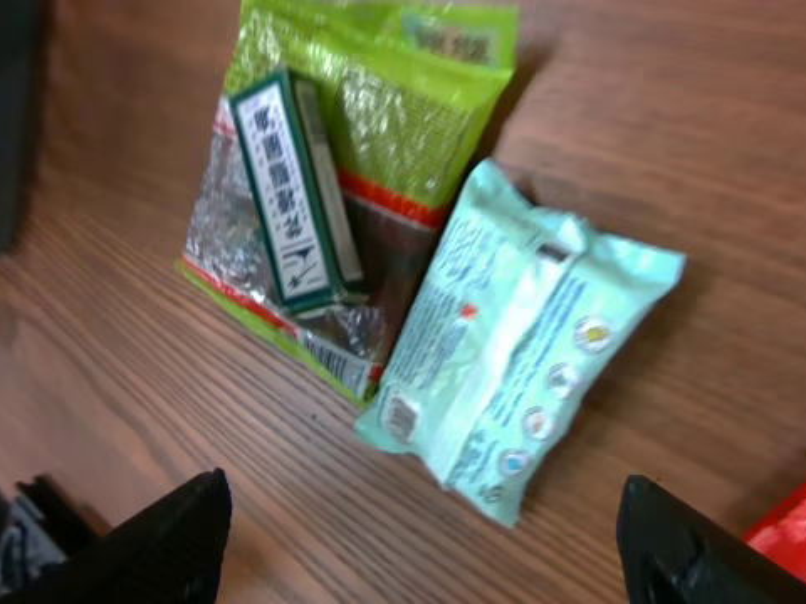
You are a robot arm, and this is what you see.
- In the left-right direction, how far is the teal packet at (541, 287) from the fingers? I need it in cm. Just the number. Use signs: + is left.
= -4.0
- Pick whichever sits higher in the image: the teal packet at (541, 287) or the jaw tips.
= the teal packet at (541, 287)
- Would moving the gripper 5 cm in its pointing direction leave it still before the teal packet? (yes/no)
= yes
